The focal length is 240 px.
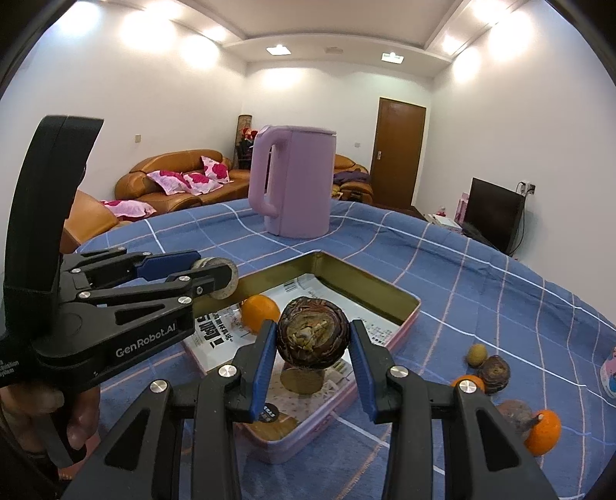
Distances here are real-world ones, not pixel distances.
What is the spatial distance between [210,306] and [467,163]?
2833mm

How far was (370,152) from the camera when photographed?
378.5 cm

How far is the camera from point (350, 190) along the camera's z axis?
3158mm

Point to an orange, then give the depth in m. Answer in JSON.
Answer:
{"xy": [260, 312], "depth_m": 0.210}

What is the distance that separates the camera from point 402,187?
3.97m

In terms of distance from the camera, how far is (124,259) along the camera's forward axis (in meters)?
0.13

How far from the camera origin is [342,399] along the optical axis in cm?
13.1

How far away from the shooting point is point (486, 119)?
151.4cm

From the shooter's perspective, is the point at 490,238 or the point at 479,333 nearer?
the point at 479,333

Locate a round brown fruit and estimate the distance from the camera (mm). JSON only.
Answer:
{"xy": [313, 332], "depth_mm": 104}

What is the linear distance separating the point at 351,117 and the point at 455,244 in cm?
411.5

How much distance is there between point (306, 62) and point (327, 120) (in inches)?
51.69

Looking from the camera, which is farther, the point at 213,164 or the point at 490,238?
the point at 213,164

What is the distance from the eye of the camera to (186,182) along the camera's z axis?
6.948 feet

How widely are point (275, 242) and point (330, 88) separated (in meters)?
4.32

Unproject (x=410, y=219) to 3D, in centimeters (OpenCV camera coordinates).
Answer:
(20.1, -9.1, 44.2)

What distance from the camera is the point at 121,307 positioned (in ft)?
0.26

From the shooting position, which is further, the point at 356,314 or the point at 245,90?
the point at 245,90

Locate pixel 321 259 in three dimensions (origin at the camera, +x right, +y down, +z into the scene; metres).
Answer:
(0.014, -0.006, 0.303)
